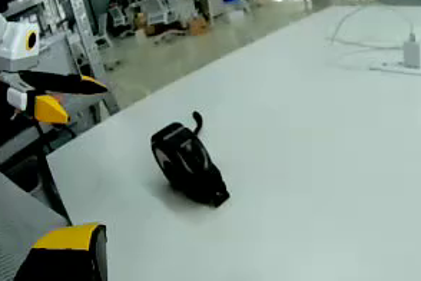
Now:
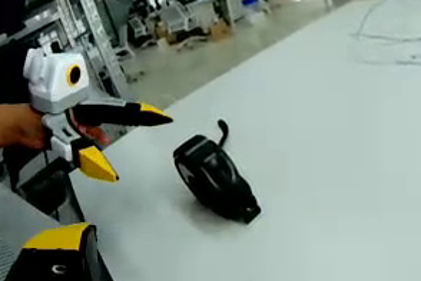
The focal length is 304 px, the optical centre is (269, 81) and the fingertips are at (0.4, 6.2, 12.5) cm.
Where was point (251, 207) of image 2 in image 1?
[220, 192]
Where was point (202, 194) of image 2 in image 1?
[175, 178]
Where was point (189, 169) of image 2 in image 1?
[166, 154]
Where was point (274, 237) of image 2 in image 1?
[246, 225]
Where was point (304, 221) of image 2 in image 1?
[271, 209]
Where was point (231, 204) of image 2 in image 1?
[202, 188]
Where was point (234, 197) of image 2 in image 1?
[205, 181]
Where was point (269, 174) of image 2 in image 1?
[242, 165]
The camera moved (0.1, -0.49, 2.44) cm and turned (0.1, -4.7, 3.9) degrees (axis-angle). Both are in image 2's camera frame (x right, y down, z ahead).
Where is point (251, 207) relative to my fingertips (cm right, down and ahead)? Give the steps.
Match in image 1: (220, 192)
Lens distortion: too large to triangulate
Depth by eye ≈ 30.5 cm
Right of the camera ≈ -1.9 cm
Down from the camera ≈ 13.5 cm
From the fingertips = (right, down, depth) − fingertips = (-1.9, 13.5, 30.5) − (0.4, 6.2, 12.5) = (-2.3, 7.3, 18.0) cm
Between the fingers? no
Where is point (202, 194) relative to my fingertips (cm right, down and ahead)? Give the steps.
Match in image 1: (175, 178)
Lens distortion: noticeable, but triangulation still works here
With the camera's turn undone = (175, 178) rotated by (-0.1, 4.7, -3.9) degrees = (208, 182)
Parallax in y = 182 − 194 = -12 px
Pixels from centre = 182 − 81 = 101 px
Depth = (focal length × move down − pixels from centre × move ahead) ÷ parallax = (304 × (-0.49) − 101 × 2.44) ÷ (-12) = (-148.96 − 246.44) ÷ (-12) = -395.4 ÷ (-12) = 32.9 cm
Right of the camera ≈ -7.7 cm
Down from the camera ≈ 13.1 cm
From the fingertips = (right, down, depth) − fingertips = (-7.7, 13.1, 32.9) − (0.4, 6.2, 12.5) = (-8.1, 6.9, 20.4) cm
Between the fingers? no
